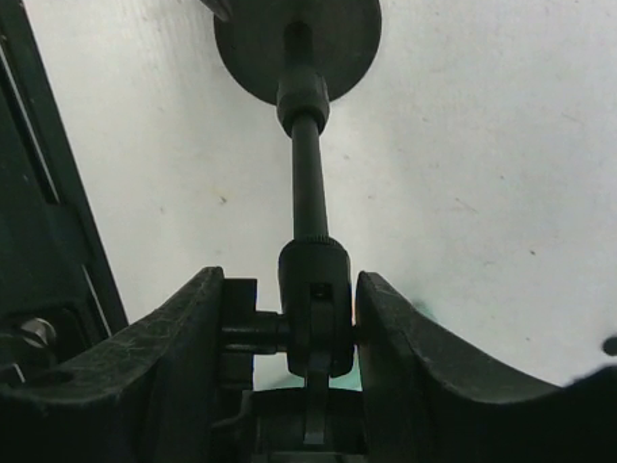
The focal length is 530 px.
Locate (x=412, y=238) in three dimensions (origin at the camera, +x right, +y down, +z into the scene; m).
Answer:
(0.085, 0.006, 0.438)

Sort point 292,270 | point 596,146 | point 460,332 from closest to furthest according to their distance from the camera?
point 292,270 < point 596,146 < point 460,332

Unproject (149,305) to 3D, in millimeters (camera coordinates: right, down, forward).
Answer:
(-138, 64, 461)

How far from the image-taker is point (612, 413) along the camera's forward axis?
0.03 metres

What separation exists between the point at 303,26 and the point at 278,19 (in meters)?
0.02

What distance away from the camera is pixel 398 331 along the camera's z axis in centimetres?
10.0

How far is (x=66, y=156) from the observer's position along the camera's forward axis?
16.13 inches

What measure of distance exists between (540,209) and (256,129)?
235mm

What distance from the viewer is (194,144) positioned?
402 mm

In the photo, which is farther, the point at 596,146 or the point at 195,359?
the point at 596,146

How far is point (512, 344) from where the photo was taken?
1.588ft

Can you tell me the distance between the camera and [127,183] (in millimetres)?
415

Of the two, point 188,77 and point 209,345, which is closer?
point 209,345

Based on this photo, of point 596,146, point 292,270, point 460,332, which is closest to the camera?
point 292,270

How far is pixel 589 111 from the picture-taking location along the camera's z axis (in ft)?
1.30

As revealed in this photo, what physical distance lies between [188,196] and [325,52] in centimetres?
16.0

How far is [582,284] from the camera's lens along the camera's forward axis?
0.46 metres

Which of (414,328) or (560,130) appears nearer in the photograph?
(414,328)

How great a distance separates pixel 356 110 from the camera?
39.3cm

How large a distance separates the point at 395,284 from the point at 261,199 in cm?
13.6

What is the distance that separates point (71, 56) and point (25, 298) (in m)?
0.21

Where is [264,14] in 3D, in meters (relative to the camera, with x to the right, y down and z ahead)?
(-0.027, -0.133, 0.322)

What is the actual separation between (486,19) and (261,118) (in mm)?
174
